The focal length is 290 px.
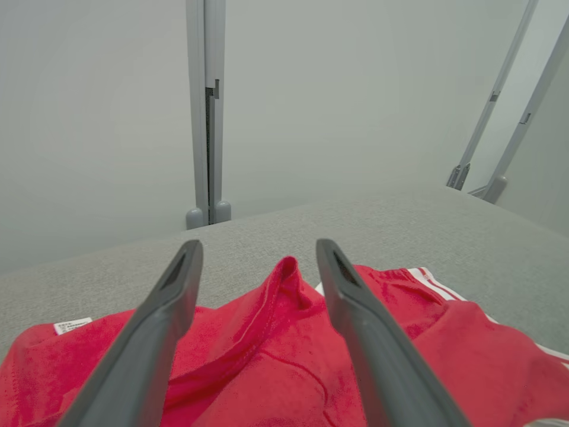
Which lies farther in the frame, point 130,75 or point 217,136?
point 217,136

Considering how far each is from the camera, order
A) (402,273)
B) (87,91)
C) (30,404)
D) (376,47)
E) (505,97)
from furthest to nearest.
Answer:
1. (505,97)
2. (376,47)
3. (87,91)
4. (402,273)
5. (30,404)

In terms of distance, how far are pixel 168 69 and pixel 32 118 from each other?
21.6 cm

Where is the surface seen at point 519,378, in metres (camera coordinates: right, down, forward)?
(0.135, 0.095, 0.172)

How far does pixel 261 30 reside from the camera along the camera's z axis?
0.521 m

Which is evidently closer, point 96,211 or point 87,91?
point 87,91

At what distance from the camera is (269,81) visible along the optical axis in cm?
58.3

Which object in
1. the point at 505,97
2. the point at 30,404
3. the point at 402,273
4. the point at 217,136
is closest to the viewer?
the point at 30,404

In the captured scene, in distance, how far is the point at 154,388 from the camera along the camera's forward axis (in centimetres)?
6.2

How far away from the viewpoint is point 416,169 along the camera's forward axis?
40.84 inches

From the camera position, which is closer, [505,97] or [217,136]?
[217,136]

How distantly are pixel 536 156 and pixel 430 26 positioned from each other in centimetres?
58.7

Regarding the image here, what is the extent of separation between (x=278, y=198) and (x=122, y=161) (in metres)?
0.384

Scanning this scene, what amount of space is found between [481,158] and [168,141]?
1.161 metres

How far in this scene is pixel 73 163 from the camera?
1.481ft

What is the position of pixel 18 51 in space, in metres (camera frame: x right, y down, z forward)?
(-0.355, -0.217, 0.347)

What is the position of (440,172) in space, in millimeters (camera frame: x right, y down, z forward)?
(581, -154, 1129)

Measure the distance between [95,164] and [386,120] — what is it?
719 mm

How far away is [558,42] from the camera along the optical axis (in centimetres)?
84.8

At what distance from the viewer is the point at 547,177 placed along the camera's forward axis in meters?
0.965

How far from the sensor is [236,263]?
297mm

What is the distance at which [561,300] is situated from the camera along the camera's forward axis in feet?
1.024

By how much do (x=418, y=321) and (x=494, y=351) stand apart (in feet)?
0.198
